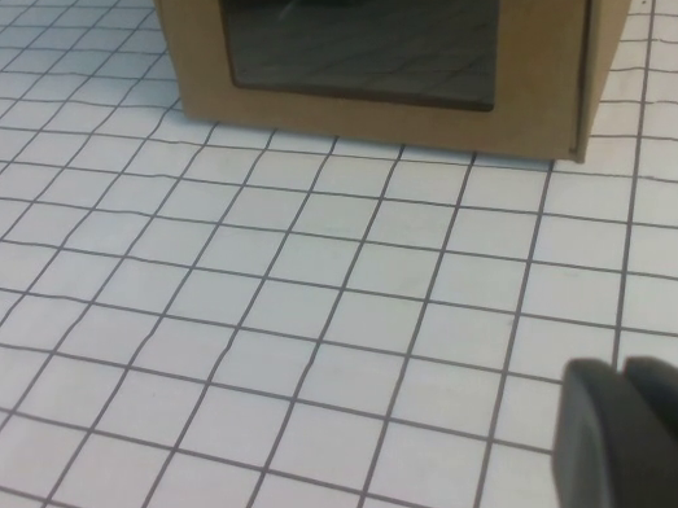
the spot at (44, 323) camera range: 44.9 centimeters
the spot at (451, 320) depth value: 40.9 centimeters
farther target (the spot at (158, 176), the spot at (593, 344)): the spot at (158, 176)
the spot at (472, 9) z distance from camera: 44.4 centimeters
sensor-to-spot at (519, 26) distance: 43.8 centimeters
